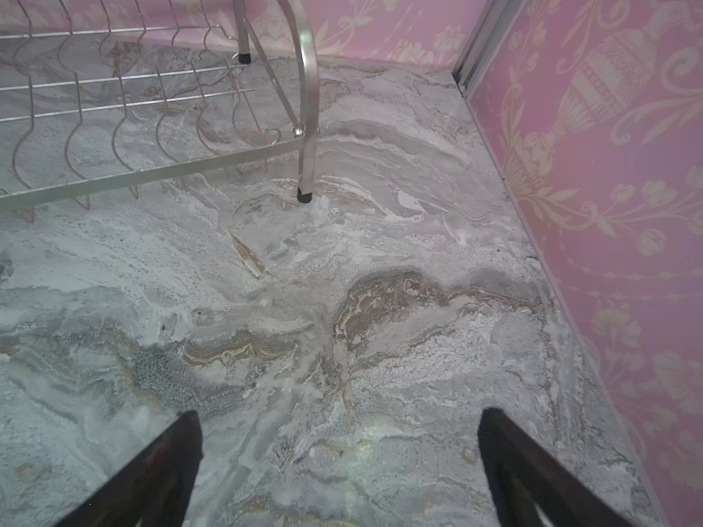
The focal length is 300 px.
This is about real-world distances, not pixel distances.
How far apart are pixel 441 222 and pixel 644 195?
0.628 ft

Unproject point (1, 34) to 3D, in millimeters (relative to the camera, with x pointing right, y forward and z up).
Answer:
(-418, 330, 256)

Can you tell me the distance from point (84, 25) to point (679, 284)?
0.729 metres

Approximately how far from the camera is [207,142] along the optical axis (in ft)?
1.069

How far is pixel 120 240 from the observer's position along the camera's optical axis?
0.844 ft

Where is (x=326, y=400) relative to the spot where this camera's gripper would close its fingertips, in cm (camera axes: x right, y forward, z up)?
(-1.5, 14.2, -5.3)

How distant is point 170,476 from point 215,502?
158mm

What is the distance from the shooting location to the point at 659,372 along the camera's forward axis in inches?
11.82

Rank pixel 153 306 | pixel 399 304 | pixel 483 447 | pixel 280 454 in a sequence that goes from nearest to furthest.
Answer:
pixel 483 447 < pixel 280 454 < pixel 153 306 < pixel 399 304

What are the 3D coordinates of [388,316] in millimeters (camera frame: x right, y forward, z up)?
(34, 279, -46)

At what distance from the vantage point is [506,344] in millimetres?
292

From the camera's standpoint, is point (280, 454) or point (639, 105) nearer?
point (280, 454)

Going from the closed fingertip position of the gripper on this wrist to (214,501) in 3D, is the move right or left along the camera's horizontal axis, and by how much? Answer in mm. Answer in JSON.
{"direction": "left", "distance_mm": 86}

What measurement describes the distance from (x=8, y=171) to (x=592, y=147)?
60.5cm

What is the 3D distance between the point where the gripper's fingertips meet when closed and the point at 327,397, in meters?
0.153

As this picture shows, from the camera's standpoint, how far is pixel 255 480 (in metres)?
0.206

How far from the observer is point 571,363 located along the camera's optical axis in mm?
297

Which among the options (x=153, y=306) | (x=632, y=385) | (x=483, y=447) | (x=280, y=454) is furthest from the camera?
(x=632, y=385)

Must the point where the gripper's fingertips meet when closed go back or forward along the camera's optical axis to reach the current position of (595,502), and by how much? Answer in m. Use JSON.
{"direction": "back", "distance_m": 0.032}

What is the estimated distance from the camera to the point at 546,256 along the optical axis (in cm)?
40.3

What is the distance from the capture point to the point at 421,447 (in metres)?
0.238

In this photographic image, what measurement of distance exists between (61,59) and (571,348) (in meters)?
0.640

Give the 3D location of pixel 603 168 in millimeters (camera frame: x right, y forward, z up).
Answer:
(277, 338, 99)

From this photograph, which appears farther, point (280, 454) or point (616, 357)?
point (616, 357)

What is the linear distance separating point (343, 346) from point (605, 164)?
0.340 m

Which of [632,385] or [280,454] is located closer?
[280,454]

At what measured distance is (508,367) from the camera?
282mm
